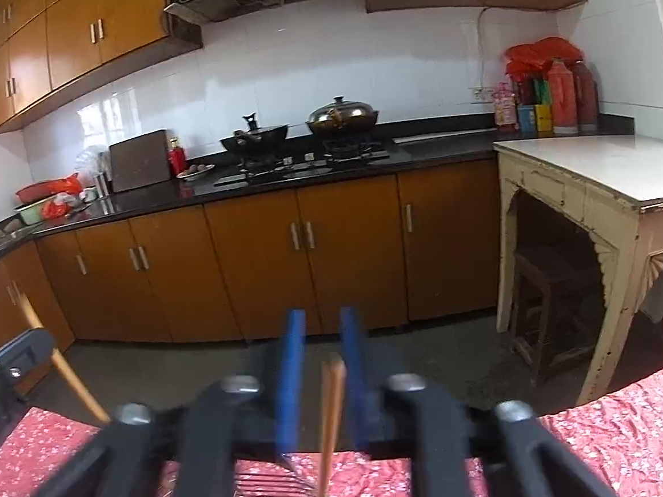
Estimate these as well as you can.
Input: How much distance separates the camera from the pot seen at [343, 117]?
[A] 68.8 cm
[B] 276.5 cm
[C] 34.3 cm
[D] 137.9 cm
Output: [D] 137.9 cm
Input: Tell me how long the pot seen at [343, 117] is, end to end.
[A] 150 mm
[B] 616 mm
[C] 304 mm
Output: [C] 304 mm
